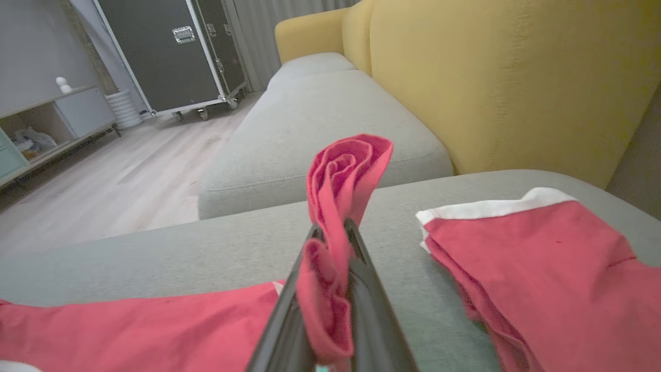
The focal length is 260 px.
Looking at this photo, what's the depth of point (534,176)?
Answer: About 0.357 m
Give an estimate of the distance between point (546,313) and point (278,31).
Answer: About 2.775 m
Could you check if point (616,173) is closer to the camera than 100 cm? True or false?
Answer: True
